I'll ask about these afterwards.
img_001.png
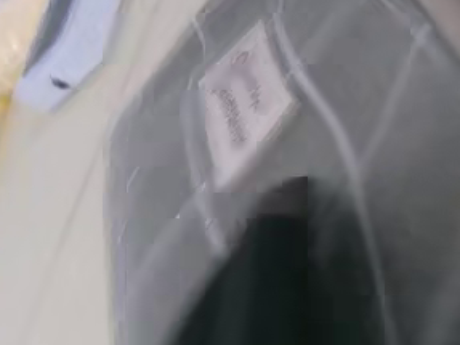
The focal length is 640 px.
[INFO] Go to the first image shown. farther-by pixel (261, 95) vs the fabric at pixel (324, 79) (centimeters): 2
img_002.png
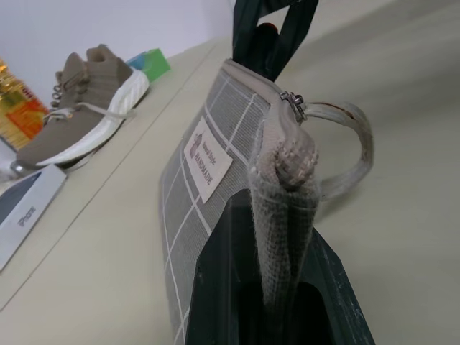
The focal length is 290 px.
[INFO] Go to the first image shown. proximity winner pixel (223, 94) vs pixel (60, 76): pixel (223, 94)
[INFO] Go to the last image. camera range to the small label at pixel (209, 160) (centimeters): 14
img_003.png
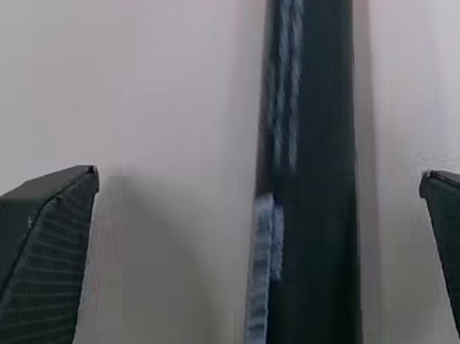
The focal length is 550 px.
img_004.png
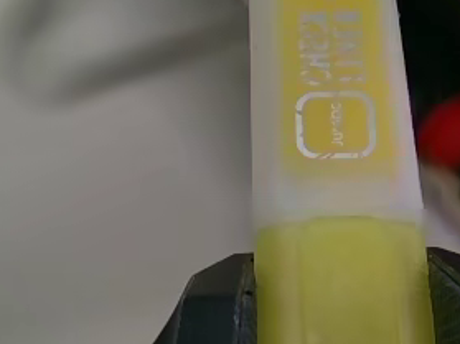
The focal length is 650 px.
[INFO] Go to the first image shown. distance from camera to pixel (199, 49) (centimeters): 22
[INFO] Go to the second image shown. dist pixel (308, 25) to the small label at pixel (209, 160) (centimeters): 11
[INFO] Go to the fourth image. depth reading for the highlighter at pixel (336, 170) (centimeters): 9
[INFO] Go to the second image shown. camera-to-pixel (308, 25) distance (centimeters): 18
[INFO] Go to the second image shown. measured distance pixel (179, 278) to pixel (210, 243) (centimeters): 8
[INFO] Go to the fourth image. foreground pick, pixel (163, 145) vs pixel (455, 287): pixel (455, 287)
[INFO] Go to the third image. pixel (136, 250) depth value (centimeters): 10
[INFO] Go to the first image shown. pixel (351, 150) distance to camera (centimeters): 11
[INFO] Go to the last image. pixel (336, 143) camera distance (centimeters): 10
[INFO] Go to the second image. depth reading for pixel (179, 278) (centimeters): 14
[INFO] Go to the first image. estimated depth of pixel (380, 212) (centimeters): 9
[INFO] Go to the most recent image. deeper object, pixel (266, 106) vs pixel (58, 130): pixel (58, 130)
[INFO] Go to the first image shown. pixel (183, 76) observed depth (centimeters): 22
